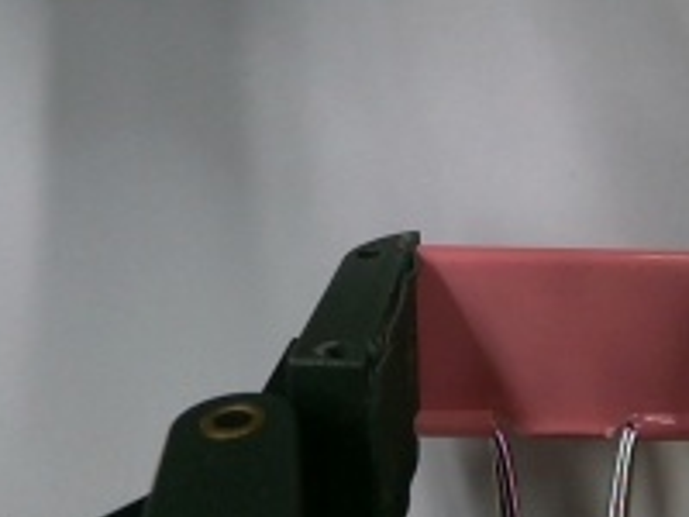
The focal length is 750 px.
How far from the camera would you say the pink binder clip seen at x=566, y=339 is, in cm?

Depth: 8.3cm.

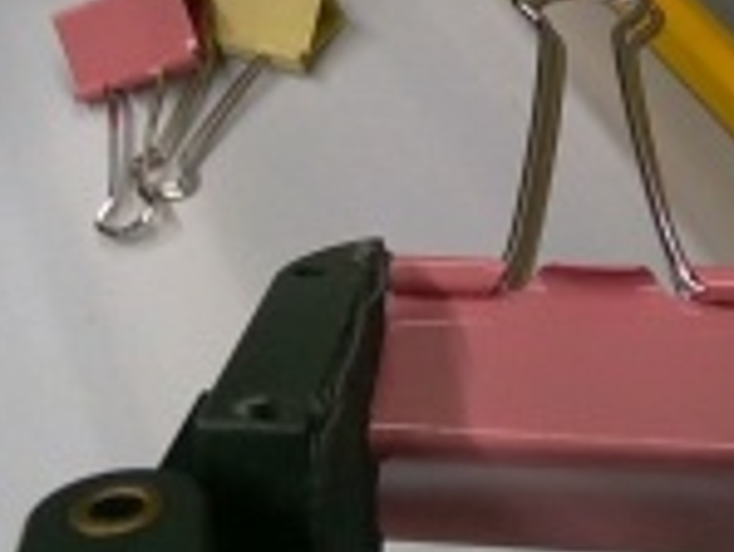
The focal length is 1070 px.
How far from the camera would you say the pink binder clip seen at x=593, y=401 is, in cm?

Depth: 8.0cm.

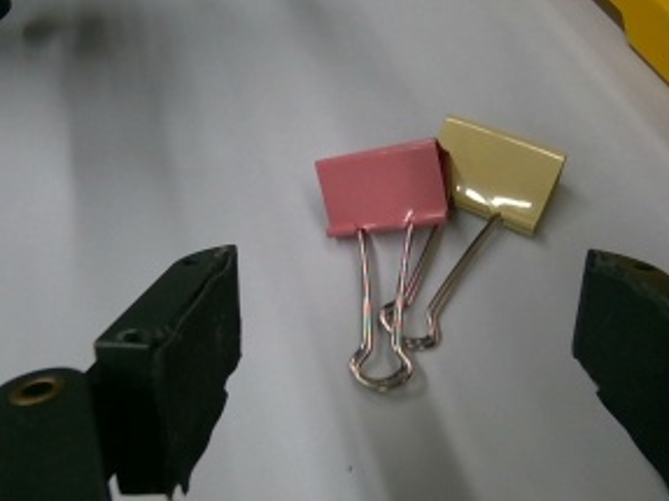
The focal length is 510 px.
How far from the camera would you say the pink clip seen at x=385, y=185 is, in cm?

Depth: 15.9cm.

